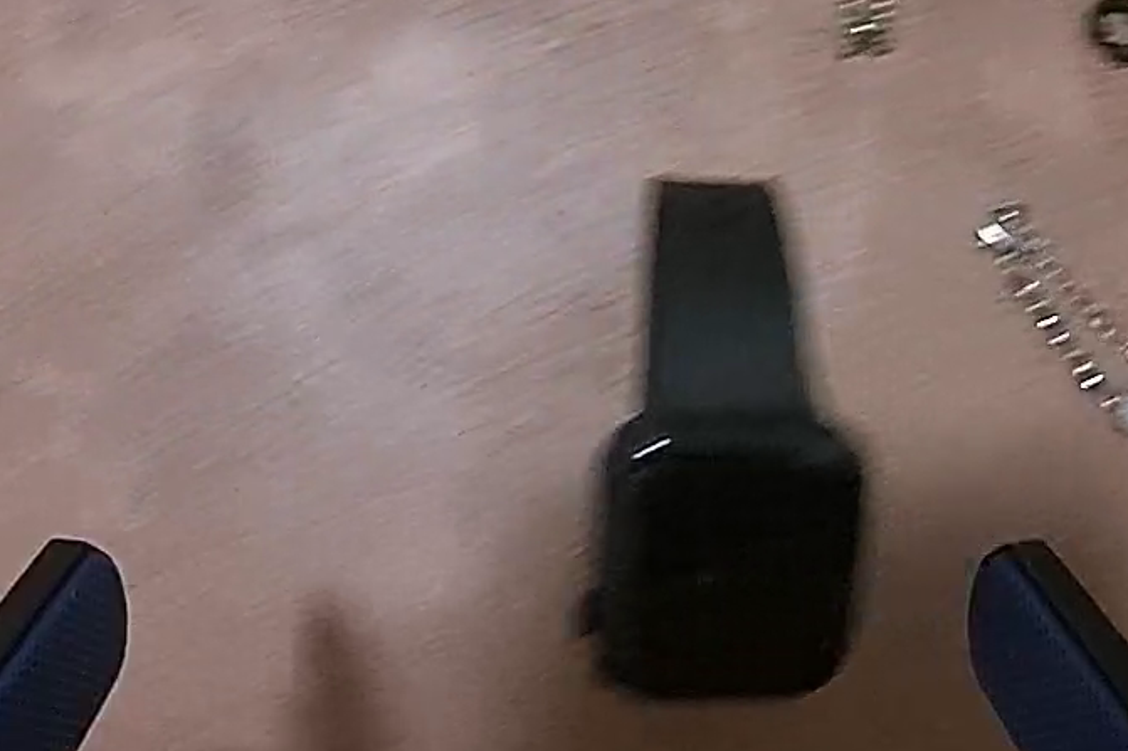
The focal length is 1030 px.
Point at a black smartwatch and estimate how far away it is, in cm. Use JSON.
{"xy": [725, 489], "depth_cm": 11.7}
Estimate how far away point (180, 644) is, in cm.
16.6
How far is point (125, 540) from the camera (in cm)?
17.0
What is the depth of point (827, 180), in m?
0.17
